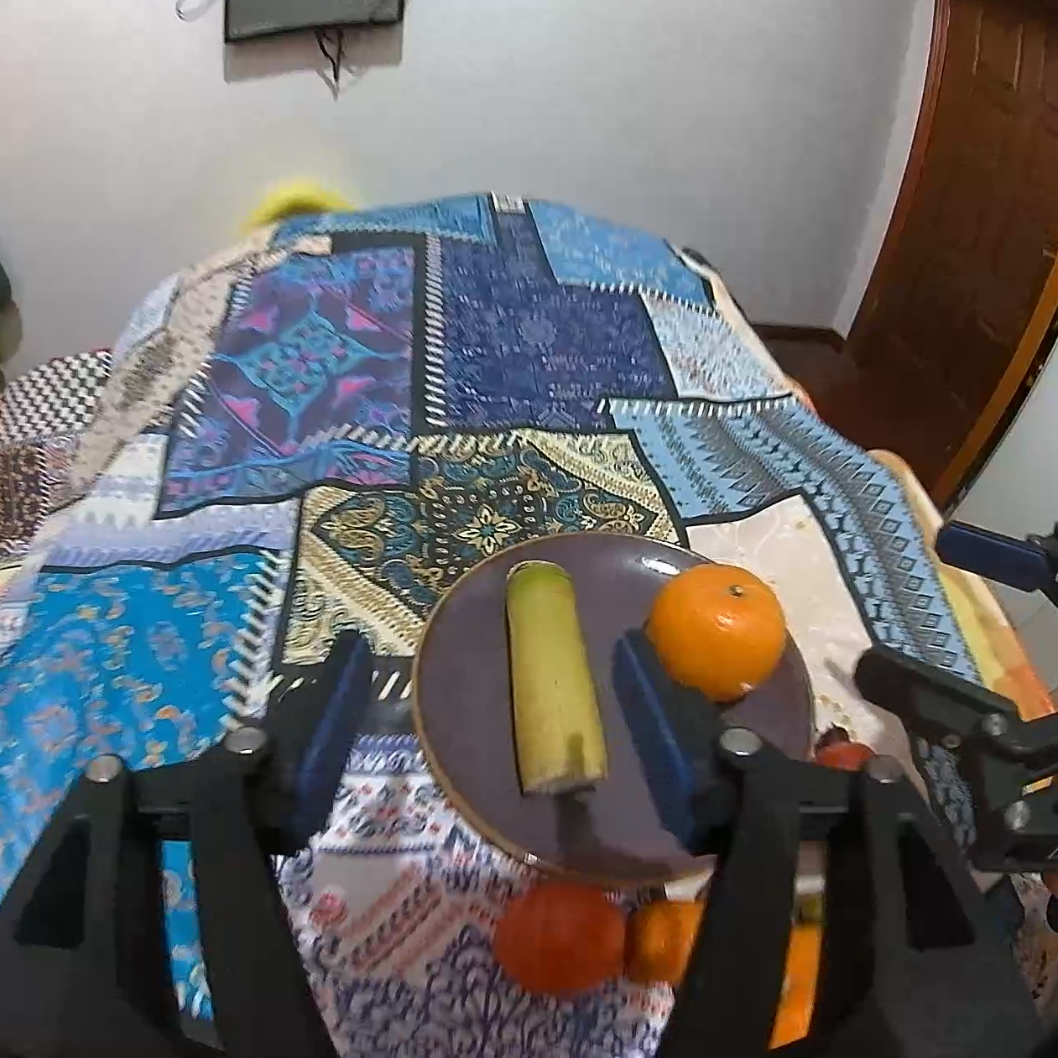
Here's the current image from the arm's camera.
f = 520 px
The 3D distance between the patchwork cloth @ (344, 404) and the plate @ (460, 706) comes to 0.239 metres.
The 3D distance between the banana @ (555, 688) and the orange @ (716, 632) comes to 0.075 metres.
The estimated width of the banana is 0.033 metres.
Along the camera's viewing axis, the plate is 0.211 metres out.
